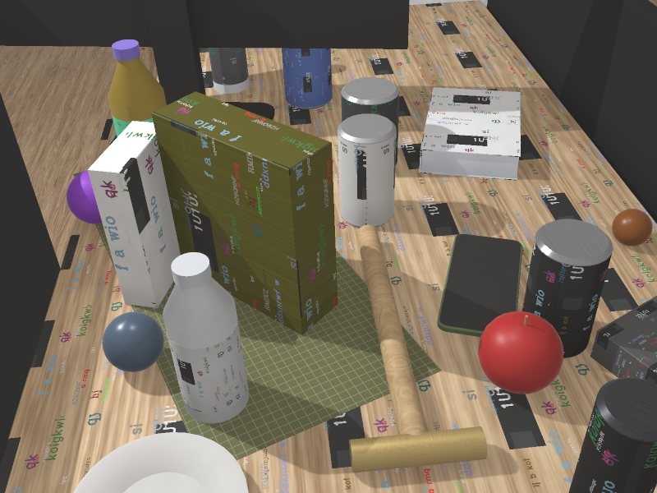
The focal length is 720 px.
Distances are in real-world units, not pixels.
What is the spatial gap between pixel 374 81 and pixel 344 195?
0.583ft

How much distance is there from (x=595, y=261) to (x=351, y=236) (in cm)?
31.2

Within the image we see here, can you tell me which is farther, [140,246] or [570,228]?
[140,246]

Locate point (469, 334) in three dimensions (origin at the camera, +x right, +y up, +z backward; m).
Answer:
(0.139, -0.086, -0.711)

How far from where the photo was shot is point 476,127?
3.192 ft

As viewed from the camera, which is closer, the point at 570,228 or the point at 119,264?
the point at 570,228

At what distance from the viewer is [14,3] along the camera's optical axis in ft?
3.164

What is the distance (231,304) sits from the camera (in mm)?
590

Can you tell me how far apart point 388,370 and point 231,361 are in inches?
5.75

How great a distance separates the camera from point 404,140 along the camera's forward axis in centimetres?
102.3

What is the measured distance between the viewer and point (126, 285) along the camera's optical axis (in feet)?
2.459

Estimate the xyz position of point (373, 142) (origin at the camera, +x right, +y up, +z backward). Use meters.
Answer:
(0.049, 0.114, -0.786)

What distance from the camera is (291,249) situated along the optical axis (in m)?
0.658

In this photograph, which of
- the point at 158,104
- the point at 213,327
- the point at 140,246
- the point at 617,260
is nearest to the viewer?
the point at 213,327

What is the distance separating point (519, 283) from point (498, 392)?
0.489ft

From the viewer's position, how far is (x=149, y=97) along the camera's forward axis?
2.740 ft

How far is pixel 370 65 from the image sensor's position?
123.2 cm
